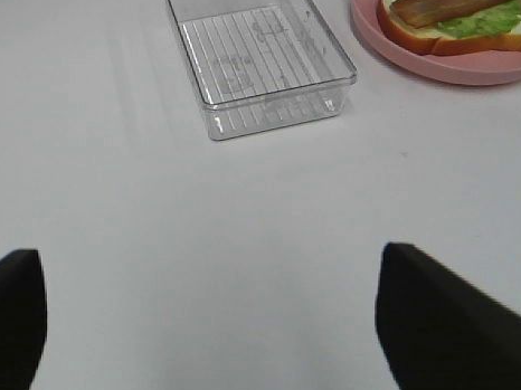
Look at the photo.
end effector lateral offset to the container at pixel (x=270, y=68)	7 cm right.
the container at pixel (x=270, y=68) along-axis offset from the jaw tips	42 cm.
